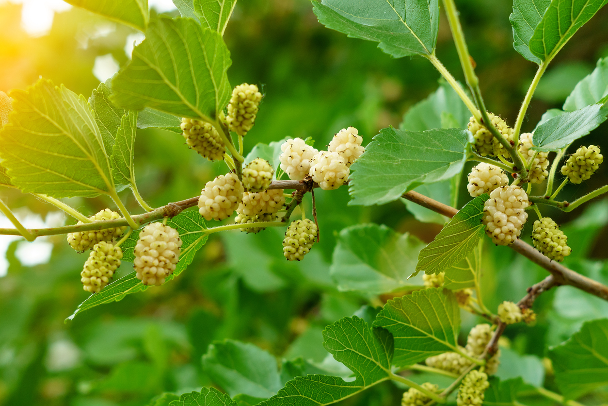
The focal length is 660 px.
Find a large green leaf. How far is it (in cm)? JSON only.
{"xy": [131, 281], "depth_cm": 23.6}
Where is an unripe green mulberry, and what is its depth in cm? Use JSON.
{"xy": [156, 253], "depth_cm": 21.5}
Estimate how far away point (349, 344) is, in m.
0.252
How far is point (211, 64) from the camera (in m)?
0.202
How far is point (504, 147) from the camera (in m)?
0.217
